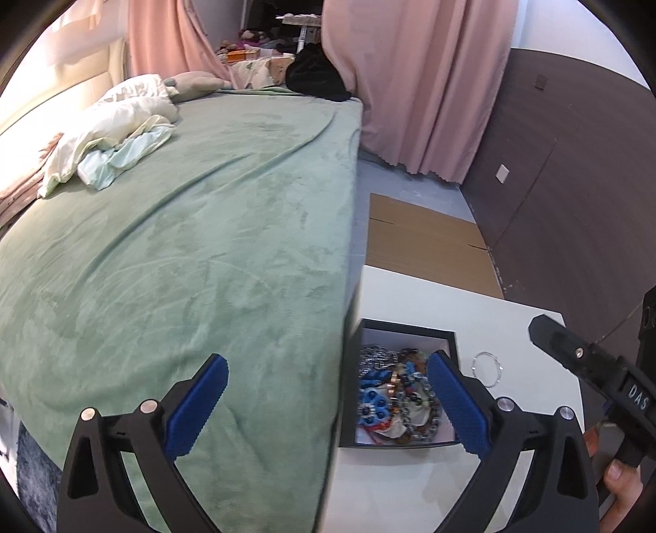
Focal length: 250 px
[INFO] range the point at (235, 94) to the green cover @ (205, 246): 130.5 cm
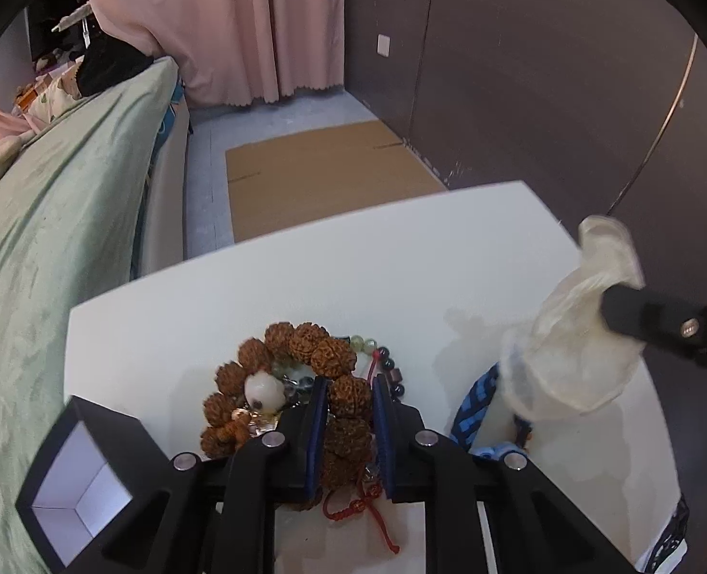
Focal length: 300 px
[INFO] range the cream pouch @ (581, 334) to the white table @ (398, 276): 12.2 cm
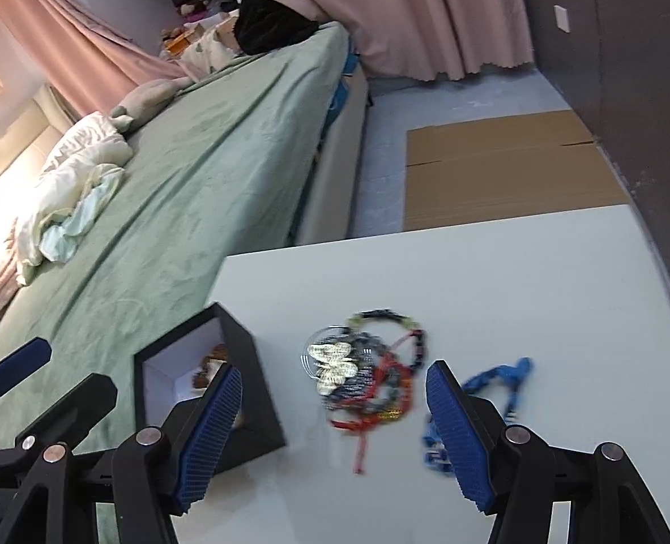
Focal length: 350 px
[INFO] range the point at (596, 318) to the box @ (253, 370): 27.5 cm
